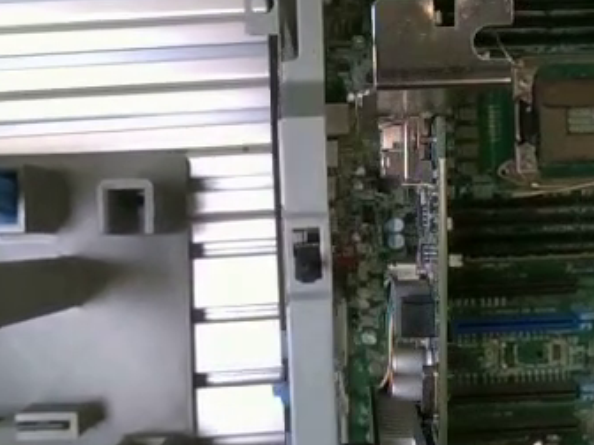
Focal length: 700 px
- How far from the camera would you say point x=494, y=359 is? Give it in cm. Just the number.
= 39.5
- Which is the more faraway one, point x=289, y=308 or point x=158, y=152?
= point x=158, y=152
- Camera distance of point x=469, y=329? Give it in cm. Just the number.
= 39.4
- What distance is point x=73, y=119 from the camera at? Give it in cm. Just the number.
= 43.5
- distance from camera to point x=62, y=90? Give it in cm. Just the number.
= 43.6
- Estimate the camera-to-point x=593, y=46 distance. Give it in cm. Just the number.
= 39.4
